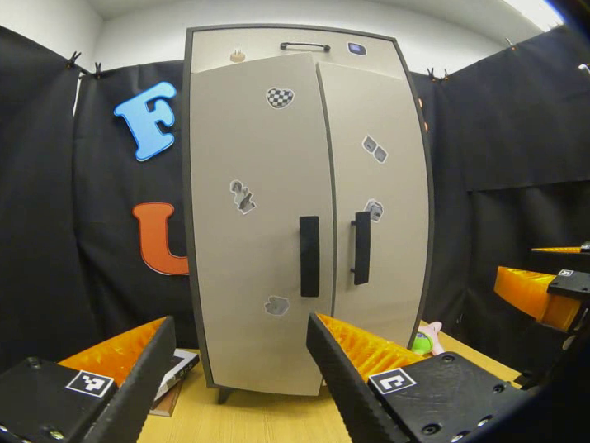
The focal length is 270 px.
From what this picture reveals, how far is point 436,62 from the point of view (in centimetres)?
121.5

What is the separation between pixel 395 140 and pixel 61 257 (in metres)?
1.125

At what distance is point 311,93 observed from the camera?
37.5cm

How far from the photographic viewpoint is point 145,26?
1090mm

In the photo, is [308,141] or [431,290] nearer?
[308,141]

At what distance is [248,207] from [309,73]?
27.3 centimetres

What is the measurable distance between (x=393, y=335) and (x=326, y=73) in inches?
24.18

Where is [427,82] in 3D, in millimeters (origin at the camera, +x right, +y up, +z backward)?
(750, 797, -1090)

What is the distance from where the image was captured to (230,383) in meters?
0.477

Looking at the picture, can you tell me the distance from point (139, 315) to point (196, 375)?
42.3 cm

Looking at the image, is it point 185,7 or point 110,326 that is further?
point 185,7

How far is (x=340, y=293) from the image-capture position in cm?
43.4

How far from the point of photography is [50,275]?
0.616 metres

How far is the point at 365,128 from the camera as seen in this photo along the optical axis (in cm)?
42.7

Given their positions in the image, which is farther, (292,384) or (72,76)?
(72,76)

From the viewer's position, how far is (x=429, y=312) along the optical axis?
112.1 centimetres

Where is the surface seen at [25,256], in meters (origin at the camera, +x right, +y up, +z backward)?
(-0.852, -0.157, -0.506)

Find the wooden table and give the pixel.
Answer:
[256, 442]
